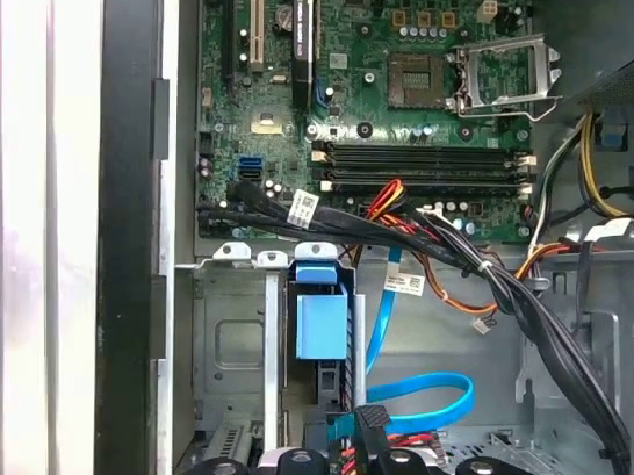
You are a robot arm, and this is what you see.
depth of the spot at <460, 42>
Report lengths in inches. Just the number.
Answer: 13.6
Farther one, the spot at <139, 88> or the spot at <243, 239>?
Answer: spot at <243, 239>
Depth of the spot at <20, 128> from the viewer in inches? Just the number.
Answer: 13.4
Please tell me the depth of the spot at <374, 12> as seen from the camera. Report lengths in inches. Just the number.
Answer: 13.5
